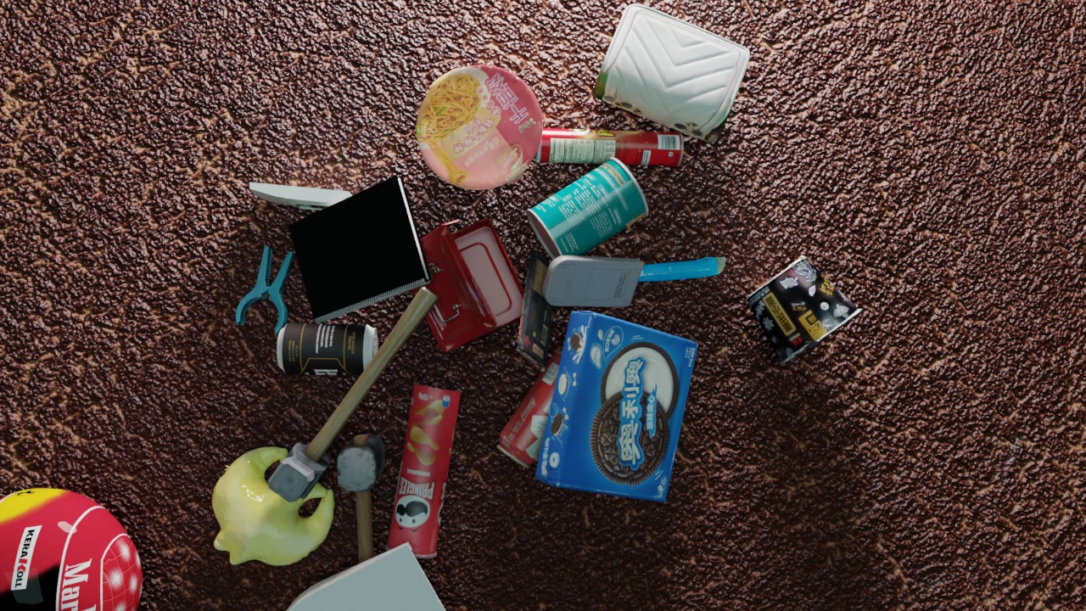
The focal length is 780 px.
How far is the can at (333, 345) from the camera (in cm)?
108.8
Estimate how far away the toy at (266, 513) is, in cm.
106.9
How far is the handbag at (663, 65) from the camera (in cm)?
114.1
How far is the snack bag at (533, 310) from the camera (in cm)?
109.7
